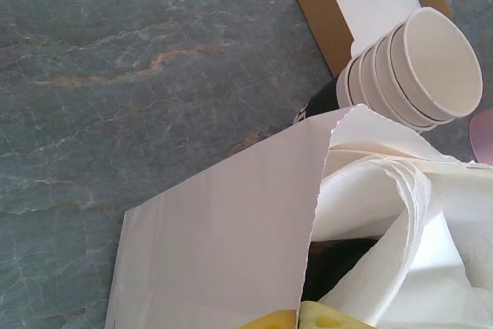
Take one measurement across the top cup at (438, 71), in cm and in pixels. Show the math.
Actual span ≈ 8.5 cm
Edge pixels: (406, 22), (467, 114)
Span in the image = sqrt((467 - 406)^2 + (114 - 22)^2) = 110 px
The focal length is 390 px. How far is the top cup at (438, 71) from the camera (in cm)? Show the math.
Depth = focal length * actual span / span in the image = 390 * 8.5 / 110 = 30.1 cm
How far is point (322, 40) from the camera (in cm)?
46.5
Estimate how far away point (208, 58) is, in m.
0.390
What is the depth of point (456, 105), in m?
0.306
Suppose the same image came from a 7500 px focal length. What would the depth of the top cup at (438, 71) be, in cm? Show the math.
Depth = focal length * actual span / span in the image = 7500 * 8.5 / 110 = 579.5 cm
